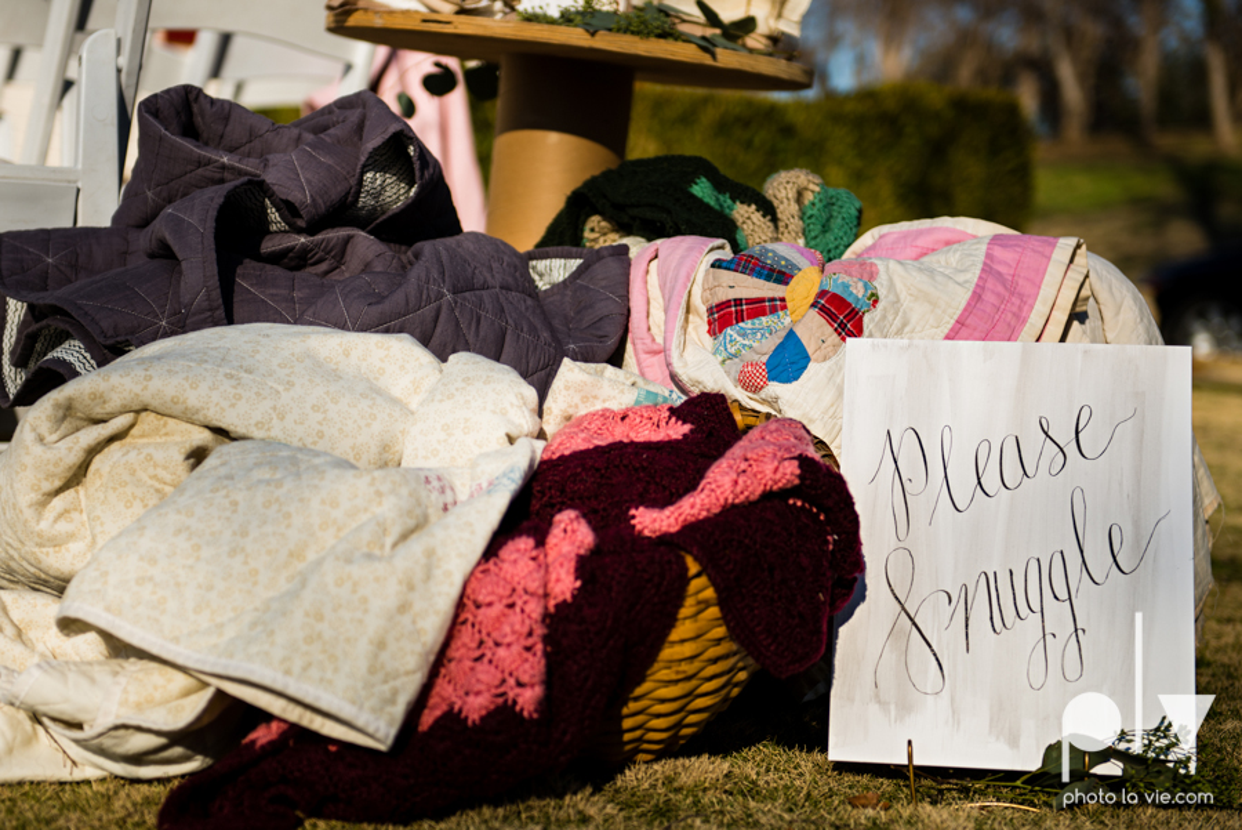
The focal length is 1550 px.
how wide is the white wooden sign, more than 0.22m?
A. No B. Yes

B

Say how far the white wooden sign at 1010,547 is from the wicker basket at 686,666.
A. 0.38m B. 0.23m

A

